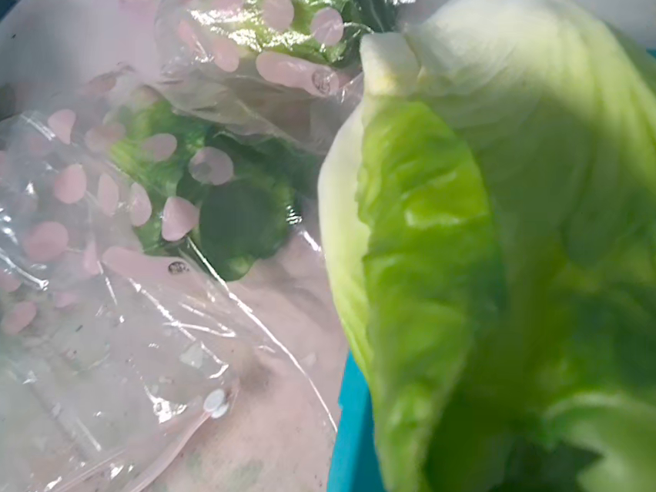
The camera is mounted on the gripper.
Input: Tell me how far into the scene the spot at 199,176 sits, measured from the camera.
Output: 0.355 m
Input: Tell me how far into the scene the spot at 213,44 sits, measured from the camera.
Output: 0.434 m
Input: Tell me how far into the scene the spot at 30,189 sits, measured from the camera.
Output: 0.406 m
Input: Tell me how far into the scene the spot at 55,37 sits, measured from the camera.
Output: 0.642 m
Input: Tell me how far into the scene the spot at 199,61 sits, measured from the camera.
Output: 0.449 m
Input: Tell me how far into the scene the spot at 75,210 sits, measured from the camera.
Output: 0.384 m
